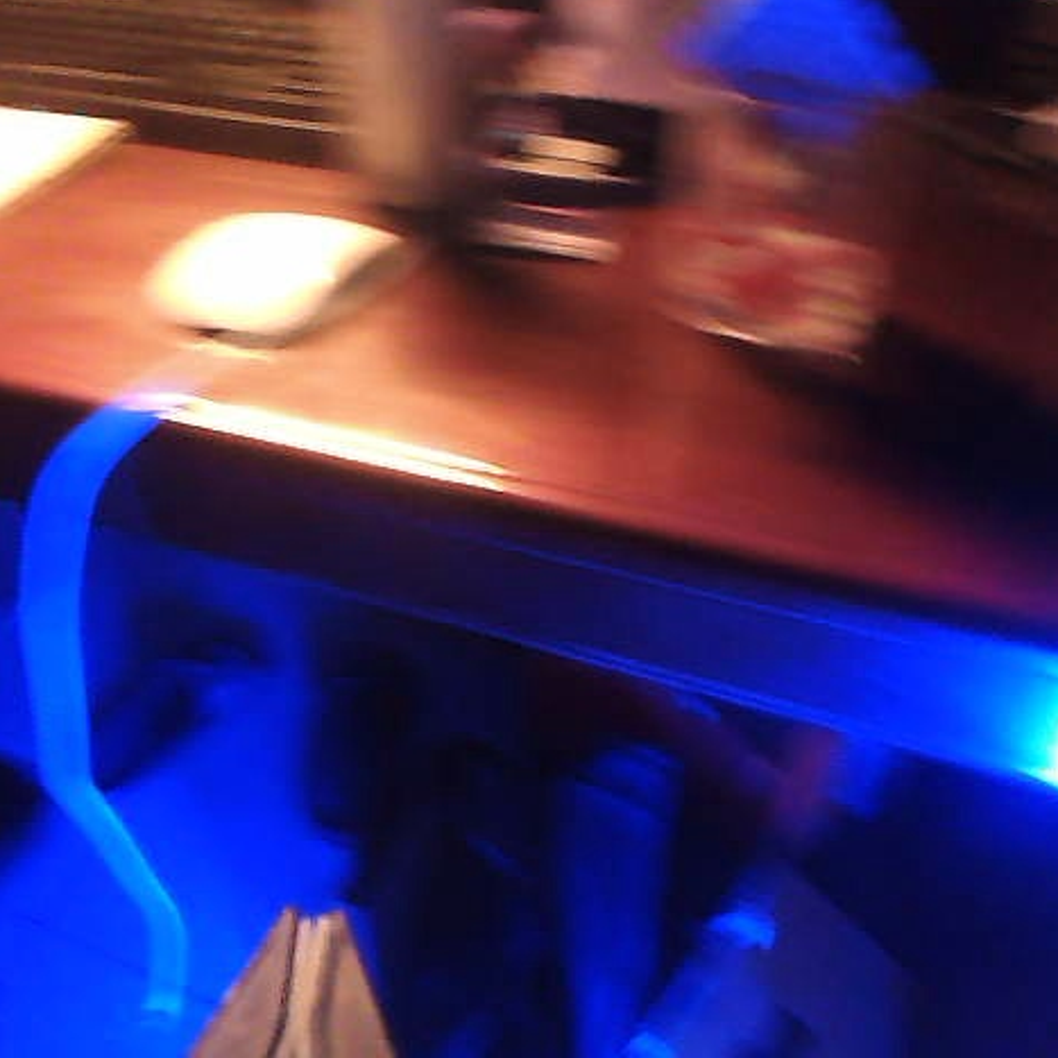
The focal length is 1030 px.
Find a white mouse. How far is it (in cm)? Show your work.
Position in the image: (254, 277)
Edge pixels: (148, 279), (384, 279)
Size in pixels = 384 − 148 = 236 px
True size ≈ 10.6 cm
Distance = focal length × true size / size in pixels = 1030 × 10.6 / 236 = 46.3 cm
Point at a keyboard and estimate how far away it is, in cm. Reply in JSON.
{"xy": [209, 71], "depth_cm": 64.4}
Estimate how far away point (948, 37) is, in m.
0.743
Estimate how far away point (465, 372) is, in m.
0.398
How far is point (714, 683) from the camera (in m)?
0.337
